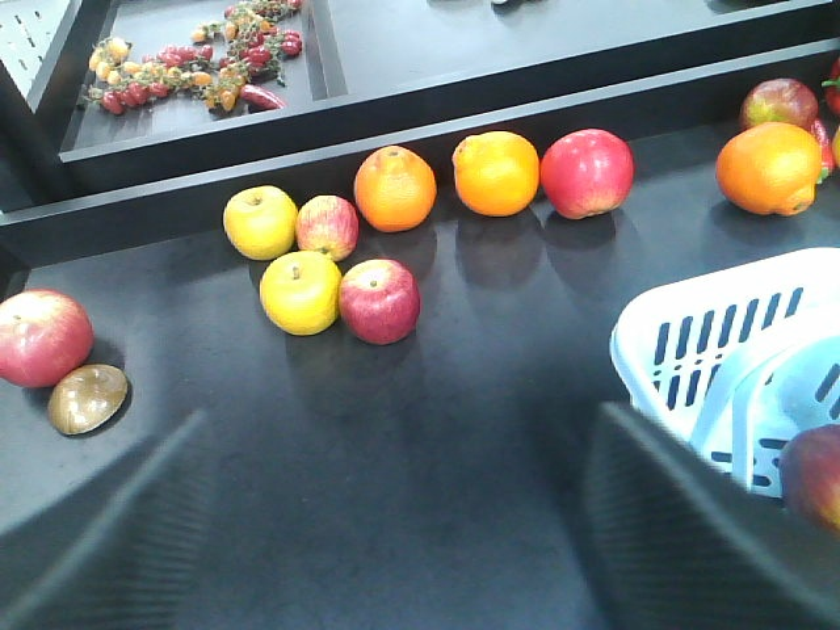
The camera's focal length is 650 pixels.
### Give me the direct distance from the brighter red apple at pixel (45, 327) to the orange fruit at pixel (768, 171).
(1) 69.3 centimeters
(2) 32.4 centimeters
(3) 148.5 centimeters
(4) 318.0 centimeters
(1) 69.3 centimeters

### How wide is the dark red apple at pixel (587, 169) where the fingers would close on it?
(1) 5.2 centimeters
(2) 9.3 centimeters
(2) 9.3 centimeters

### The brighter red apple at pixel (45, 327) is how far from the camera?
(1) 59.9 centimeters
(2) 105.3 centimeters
(1) 59.9 centimeters

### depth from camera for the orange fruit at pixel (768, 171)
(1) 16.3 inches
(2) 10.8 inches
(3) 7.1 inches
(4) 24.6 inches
(4) 24.6 inches

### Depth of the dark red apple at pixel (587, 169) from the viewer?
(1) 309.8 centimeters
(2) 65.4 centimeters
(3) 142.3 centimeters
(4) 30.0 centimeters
(2) 65.4 centimeters

